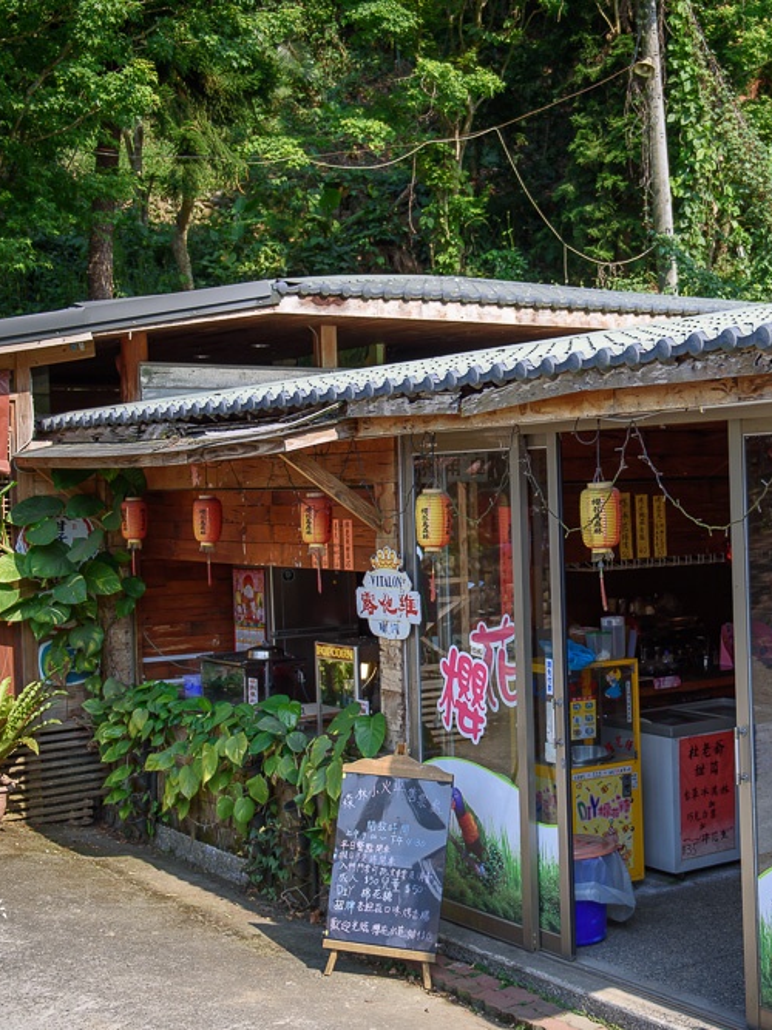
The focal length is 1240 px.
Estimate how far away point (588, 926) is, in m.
6.938
